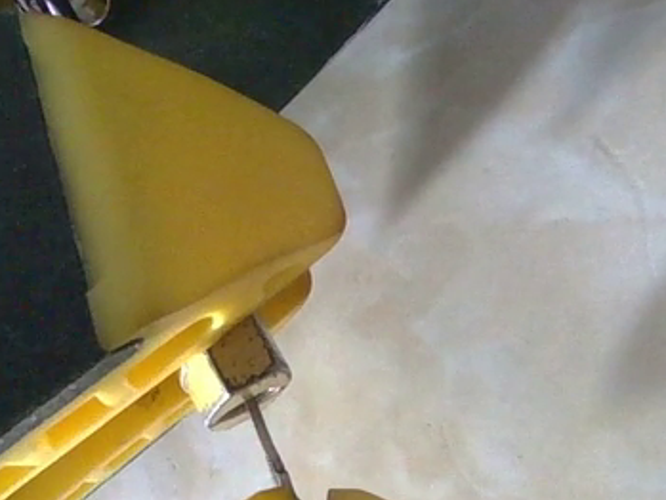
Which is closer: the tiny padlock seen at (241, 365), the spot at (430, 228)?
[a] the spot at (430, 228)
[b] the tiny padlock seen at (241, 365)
[b]
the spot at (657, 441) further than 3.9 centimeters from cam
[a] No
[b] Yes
[b]
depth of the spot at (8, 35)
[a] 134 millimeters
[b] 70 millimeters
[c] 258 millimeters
[b]
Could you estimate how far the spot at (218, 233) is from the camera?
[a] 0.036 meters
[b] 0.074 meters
[b]
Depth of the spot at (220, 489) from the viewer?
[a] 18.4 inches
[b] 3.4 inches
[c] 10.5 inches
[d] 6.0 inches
[d]
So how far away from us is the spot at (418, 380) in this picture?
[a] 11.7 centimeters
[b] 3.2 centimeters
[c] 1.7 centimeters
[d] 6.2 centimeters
[a]
